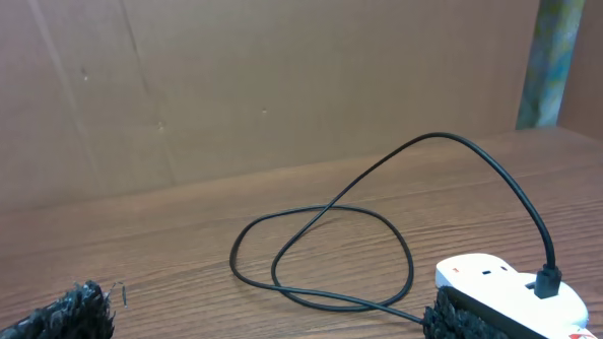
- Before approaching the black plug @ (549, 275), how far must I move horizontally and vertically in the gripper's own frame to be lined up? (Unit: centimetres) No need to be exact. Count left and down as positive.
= [-12, 3]
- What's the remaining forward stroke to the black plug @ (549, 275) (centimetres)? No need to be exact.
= 5
